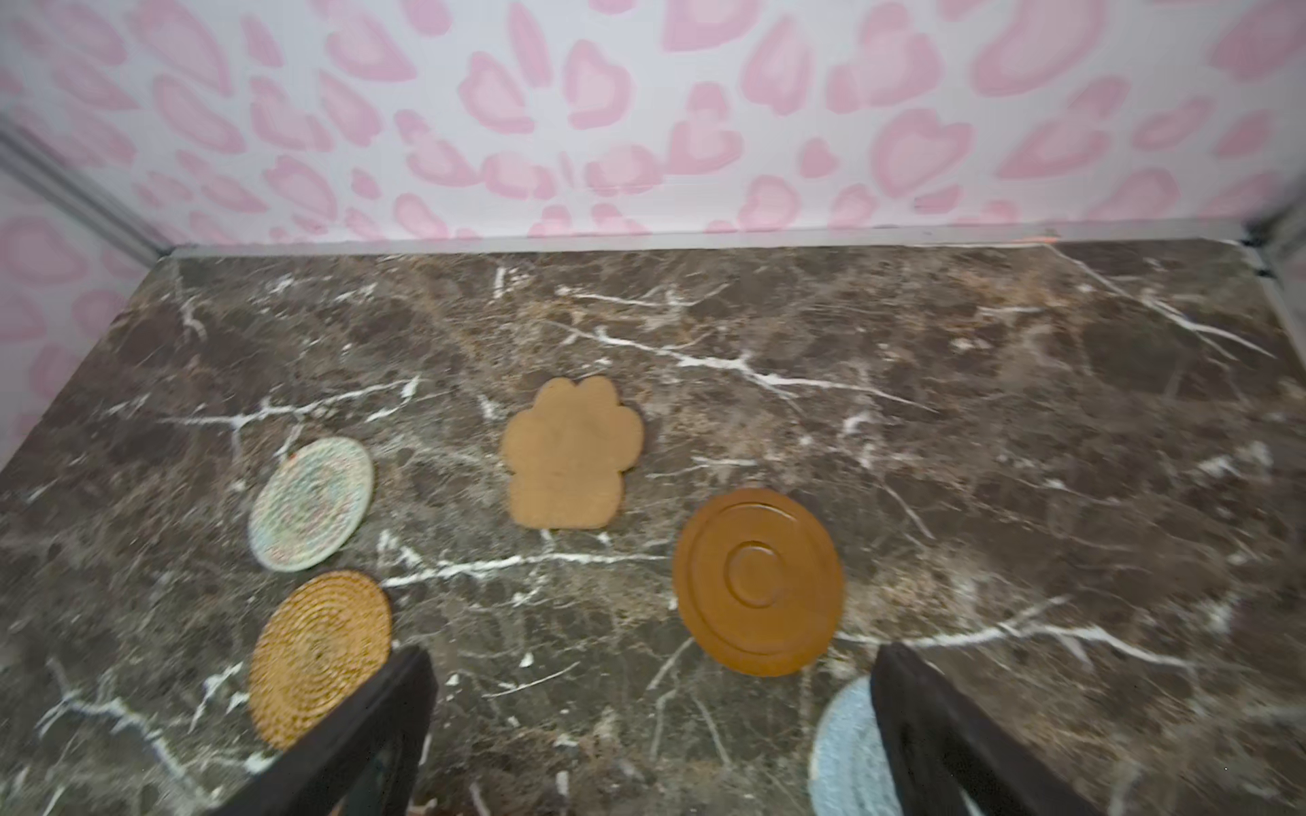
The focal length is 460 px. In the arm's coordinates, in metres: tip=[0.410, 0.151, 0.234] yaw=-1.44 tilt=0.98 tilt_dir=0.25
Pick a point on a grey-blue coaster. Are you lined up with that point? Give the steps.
Grey-blue coaster: pixel (845, 749)
Where the gripper would land if lowered vertically: (708, 675)
Offset right in the image ~ 0.074 m
Offset up in the image ~ -0.035 m
Image right, in the arm's axes = (cos(yaw), sin(yaw)) = (cos(-1.44), sin(-1.44)) = (0.130, -0.991)
Image up, in the arm's axes = (-sin(yaw), cos(yaw)) = (0.991, 0.130)
Move = offset right * image right + offset up * image up = 0.074 * (0.130, -0.991) + (-0.035) * (0.991, 0.130) = (-0.025, -0.078) m
Target = tip + move = (0.410, 0.151) + (-0.025, -0.078) = (0.385, 0.073) m
Length of the move = sqrt((-0.025)**2 + (-0.078)**2) = 0.082 m
Lined up (within 0.02 m)? 0.082 >= 0.02, so no
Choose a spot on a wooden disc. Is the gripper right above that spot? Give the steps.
Wooden disc: pixel (759, 581)
Where the gripper would land if lowered vertically: (708, 675)
Offset right in the image ~ 0.037 m
Offset up in the image ~ 0.050 m
Image right, in the arm's axes = (cos(yaw), sin(yaw)) = (cos(-1.44), sin(-1.44)) = (0.130, -0.991)
Image up, in the arm's axes = (-sin(yaw), cos(yaw)) = (0.991, 0.130)
Move = offset right * image right + offset up * image up = 0.037 * (0.130, -0.991) + 0.050 * (0.991, 0.130) = (0.054, -0.030) m
Target = tip + move = (0.410, 0.151) + (0.054, -0.030) = (0.464, 0.121) m
Length of the move = sqrt(0.054**2 + (-0.030)**2) = 0.062 m
Lined up (within 0.02 m)? 0.062 >= 0.02, so no
